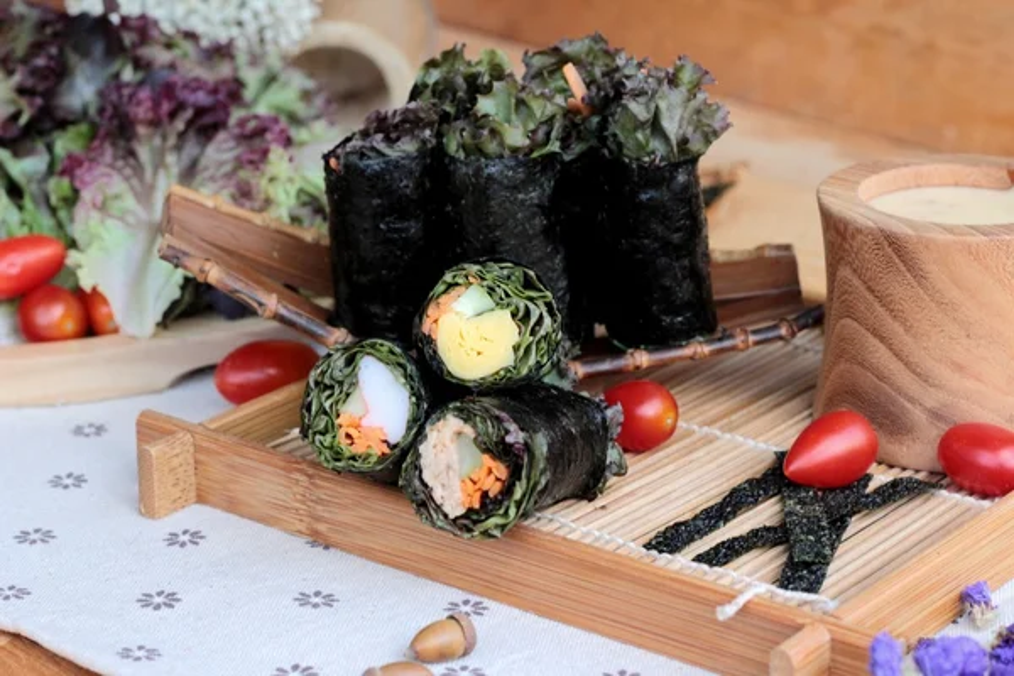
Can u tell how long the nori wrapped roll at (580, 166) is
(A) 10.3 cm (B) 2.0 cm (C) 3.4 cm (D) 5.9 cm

(A)

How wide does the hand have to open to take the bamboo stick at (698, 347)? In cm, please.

0.6 cm.

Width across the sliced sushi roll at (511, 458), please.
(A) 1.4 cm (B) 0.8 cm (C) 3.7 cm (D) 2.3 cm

(C)

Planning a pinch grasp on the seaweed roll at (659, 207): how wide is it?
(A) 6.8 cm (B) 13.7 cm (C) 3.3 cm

(C)

